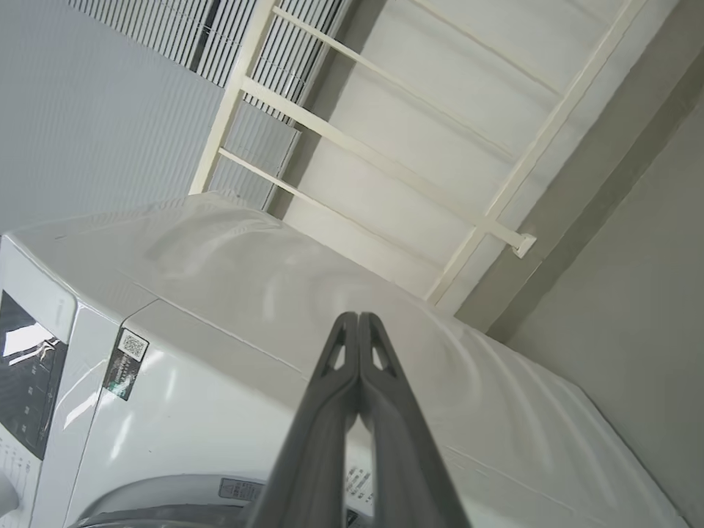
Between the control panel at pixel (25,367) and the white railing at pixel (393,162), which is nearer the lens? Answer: The control panel.
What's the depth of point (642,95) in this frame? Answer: 0.948 meters.
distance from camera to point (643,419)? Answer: 0.599 meters.
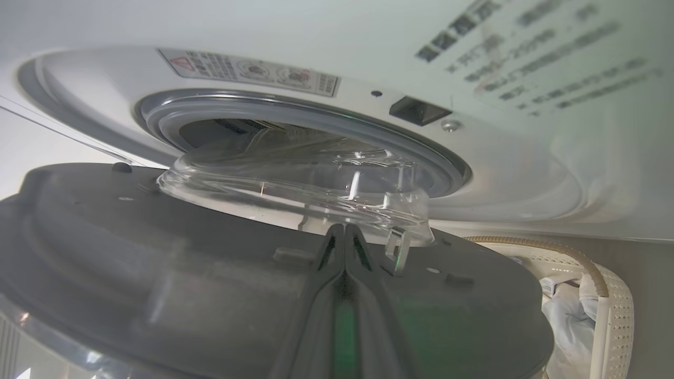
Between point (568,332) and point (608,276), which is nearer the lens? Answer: Point (608,276).
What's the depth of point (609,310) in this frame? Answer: 0.275 meters.
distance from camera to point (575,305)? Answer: 0.349 meters.
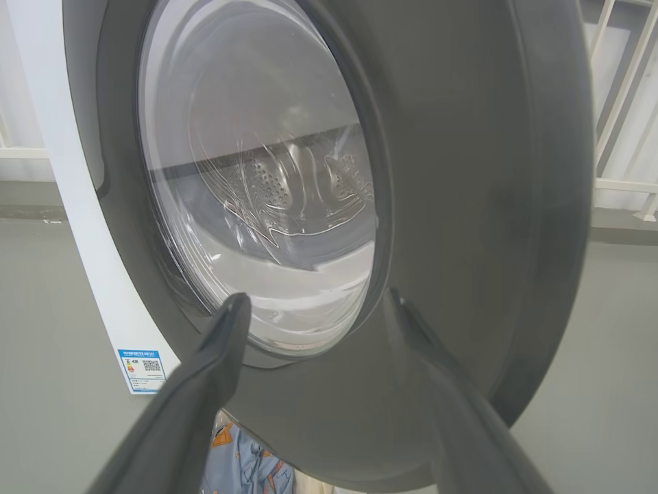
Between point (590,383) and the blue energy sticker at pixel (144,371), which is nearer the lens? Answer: The blue energy sticker at pixel (144,371).
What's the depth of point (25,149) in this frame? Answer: 1.082 meters.
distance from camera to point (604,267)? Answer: 1.135 meters.
